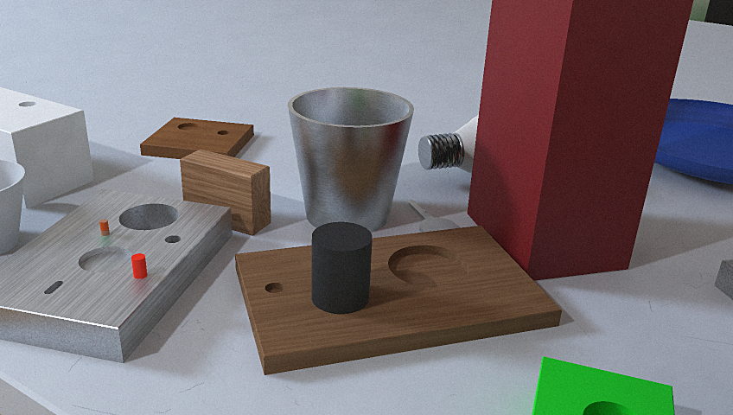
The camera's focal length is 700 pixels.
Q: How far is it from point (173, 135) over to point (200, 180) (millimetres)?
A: 141
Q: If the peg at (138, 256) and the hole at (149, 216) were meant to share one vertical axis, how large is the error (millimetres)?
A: 67
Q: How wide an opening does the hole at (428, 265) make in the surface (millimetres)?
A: 46
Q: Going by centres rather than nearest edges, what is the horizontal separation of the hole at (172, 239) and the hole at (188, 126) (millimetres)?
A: 215
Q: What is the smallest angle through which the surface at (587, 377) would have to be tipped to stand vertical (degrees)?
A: 90
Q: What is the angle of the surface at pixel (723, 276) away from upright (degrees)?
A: 0
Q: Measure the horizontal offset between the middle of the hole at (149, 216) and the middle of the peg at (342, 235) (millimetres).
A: 134
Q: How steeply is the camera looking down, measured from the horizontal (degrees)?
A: 26
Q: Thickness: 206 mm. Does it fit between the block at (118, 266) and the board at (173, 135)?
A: no
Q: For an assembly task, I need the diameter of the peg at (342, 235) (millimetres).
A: 30
